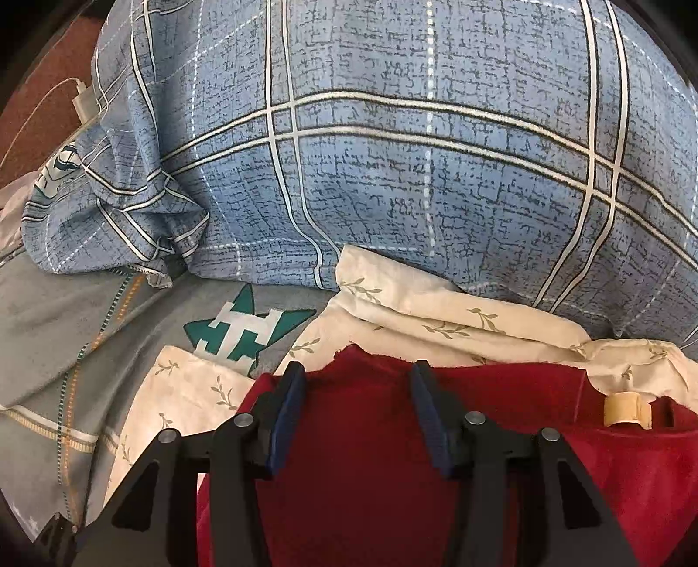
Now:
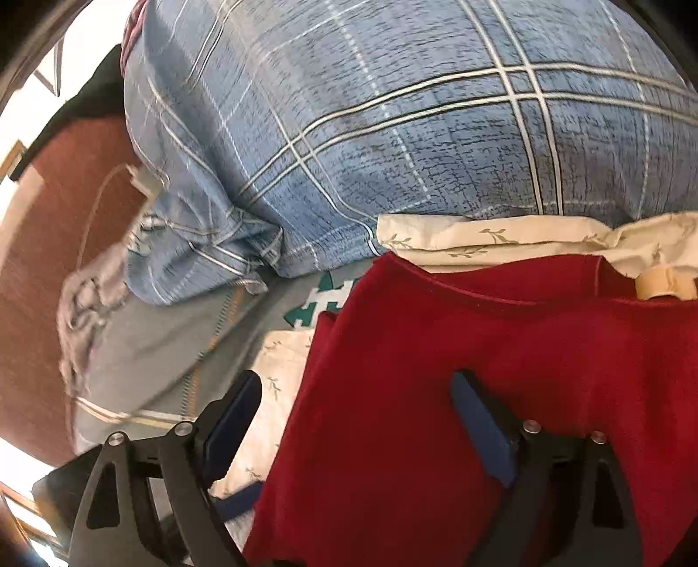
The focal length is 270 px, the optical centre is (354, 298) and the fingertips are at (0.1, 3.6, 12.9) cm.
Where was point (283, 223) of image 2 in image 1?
[213, 208]
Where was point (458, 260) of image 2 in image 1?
[435, 338]
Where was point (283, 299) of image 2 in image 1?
[187, 303]
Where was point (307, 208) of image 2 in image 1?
[252, 202]
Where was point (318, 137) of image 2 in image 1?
[319, 115]
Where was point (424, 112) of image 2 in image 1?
[481, 150]
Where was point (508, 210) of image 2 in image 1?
[501, 291]
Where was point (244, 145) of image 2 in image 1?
[206, 93]
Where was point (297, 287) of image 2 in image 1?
[207, 293]
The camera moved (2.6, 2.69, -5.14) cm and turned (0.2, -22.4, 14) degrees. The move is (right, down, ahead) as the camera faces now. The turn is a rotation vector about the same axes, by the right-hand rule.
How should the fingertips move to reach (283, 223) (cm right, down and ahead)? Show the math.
In image 1: (213, 208)
Lens distortion: too large to triangulate
Depth by eye ≈ 25.7 cm
Right of the camera ≈ -7.1 cm
Down from the camera ≈ -7.6 cm
Offset = (right, down, depth) - fingertips = (-7.1, -7.6, 25.7) - (0.1, 3.6, 12.9) = (-7.2, -11.2, 12.8) cm
Between the fingers? no
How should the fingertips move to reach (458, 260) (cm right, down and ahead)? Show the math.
In image 1: (435, 338)
Lens distortion: small
With the camera's turn undone = (435, 338) rotated by (-0.2, 22.4, -14) degrees = (583, 308)
Parallax in x = 583 - 458 = 125 px
Pixels from centre = 583 - 354 = 229 px
Depth = (focal length * move right - pixels from centre * move ahead) / parallax = (270 * 2.6 - 229 * (-5.14)) / 125 = (702 - (-1177.06)) / 125 = 1879.06 / 125 = 15.0 cm
Right of the camera ≈ 6.2 cm
Down from the camera ≈ -2.3 cm
Offset = (right, down, depth) - fingertips = (6.2, -2.3, 15.0) - (0.1, 3.6, 12.9) = (6.1, -5.9, 2.1) cm
Between the fingers? no
